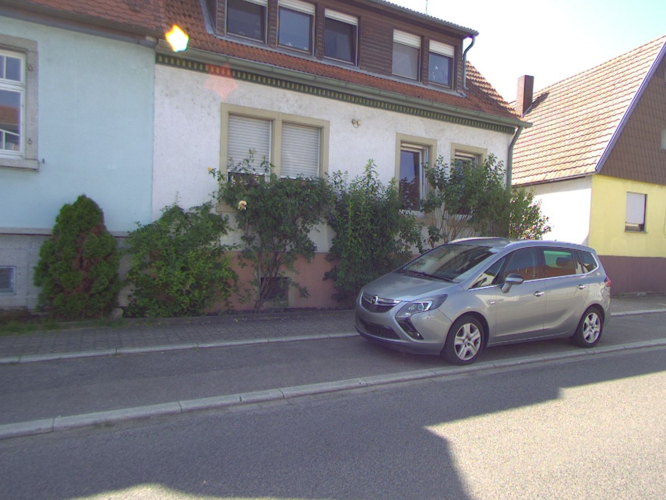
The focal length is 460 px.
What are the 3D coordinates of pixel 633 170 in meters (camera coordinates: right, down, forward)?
(9.75, -2.49, 14.76)

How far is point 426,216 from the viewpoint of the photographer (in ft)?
35.8

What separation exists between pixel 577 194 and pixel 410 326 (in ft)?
36.1

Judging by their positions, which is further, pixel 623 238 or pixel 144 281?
pixel 623 238

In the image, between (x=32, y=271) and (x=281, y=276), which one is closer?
(x=32, y=271)

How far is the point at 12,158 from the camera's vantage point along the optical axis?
7.12 meters

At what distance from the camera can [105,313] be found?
7482 millimetres

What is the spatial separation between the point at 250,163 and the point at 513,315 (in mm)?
5584

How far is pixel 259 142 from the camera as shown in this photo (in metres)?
9.22

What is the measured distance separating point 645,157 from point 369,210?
1151cm

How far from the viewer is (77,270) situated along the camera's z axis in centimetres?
699

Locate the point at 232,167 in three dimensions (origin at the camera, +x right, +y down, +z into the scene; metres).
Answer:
(-1.94, -1.53, 8.93)

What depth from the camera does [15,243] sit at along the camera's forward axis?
286 inches

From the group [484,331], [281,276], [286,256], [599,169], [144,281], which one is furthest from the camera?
[599,169]

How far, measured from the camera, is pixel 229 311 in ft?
27.4

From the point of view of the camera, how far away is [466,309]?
6194mm

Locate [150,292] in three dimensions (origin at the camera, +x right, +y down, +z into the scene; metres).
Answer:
(-3.18, 0.71, 8.06)

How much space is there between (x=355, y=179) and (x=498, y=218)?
347 cm

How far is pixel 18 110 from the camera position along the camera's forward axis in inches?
290

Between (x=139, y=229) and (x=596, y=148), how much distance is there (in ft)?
42.5

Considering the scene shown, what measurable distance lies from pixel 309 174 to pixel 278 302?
8.69 ft

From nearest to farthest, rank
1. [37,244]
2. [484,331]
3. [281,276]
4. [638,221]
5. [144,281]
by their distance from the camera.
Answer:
[484,331], [37,244], [144,281], [281,276], [638,221]

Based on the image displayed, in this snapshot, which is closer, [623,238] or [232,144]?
[232,144]
